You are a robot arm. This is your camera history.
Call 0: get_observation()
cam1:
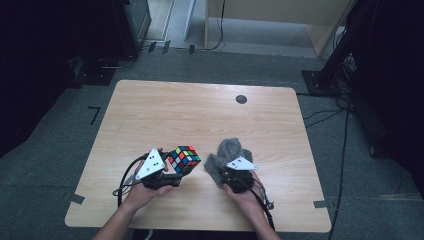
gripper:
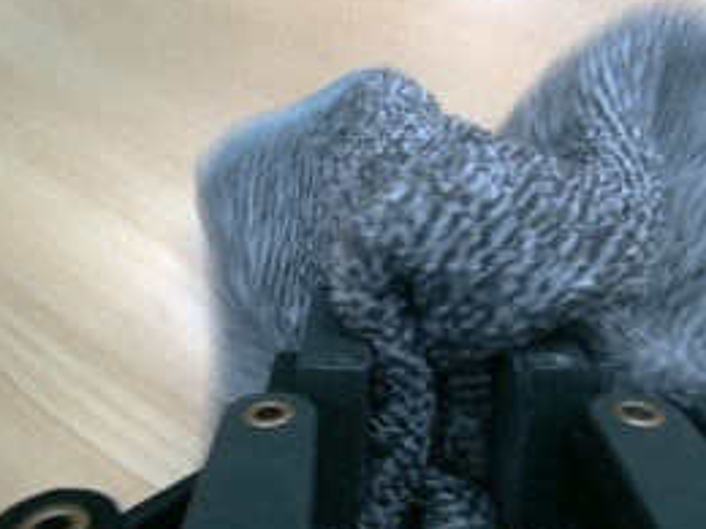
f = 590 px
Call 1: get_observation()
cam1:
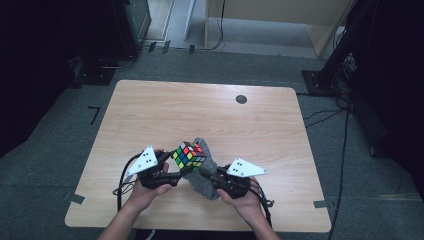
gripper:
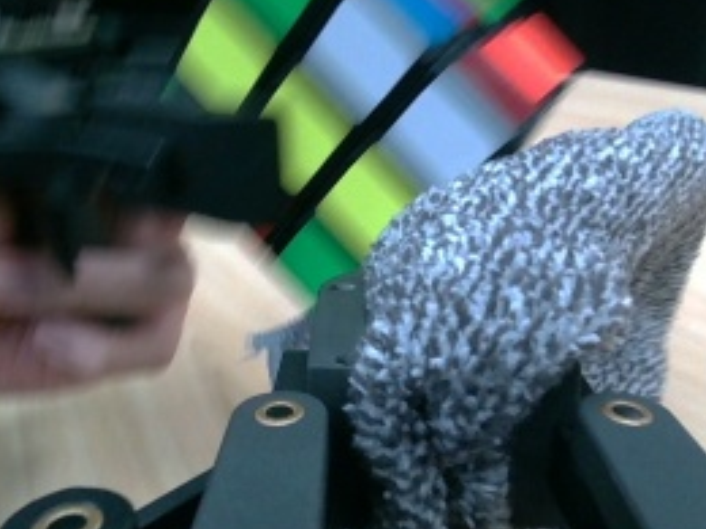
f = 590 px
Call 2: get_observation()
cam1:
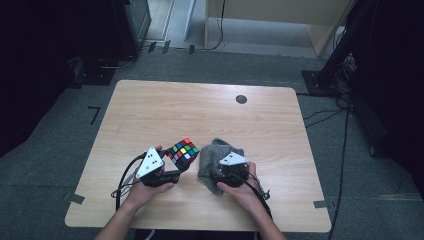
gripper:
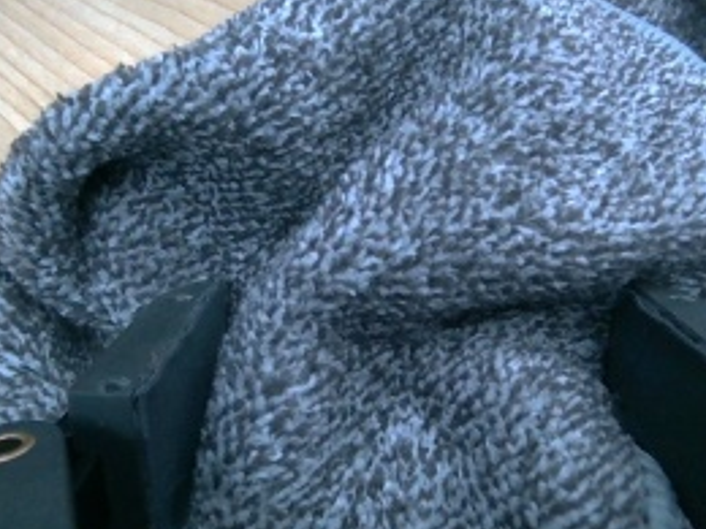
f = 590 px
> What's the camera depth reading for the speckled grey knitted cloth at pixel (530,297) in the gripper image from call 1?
It's 7.2 centimeters away.
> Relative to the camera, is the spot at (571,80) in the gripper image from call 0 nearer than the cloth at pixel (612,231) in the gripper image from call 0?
No.
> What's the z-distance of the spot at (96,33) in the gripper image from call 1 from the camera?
Estimated at 17.5 centimeters.
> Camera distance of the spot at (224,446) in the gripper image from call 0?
The depth is 6.2 centimeters.
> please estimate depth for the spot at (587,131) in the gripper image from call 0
Maybe 9.9 centimeters.
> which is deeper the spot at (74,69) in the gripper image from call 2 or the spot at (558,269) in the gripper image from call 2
My answer is the spot at (74,69) in the gripper image from call 2.
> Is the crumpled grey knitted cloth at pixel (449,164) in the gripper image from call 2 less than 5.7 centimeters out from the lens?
No.
